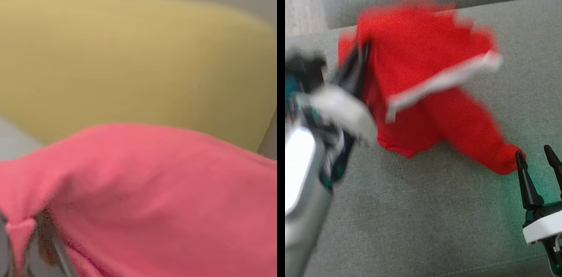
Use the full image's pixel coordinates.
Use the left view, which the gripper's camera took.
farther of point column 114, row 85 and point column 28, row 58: Point column 28, row 58
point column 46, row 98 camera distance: 91.7 centimetres
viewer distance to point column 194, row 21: 73.2 centimetres
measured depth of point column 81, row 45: 83.7 centimetres
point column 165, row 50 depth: 72.4 centimetres
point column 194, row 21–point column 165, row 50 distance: 6.4 centimetres
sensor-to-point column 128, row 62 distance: 76.1 centimetres
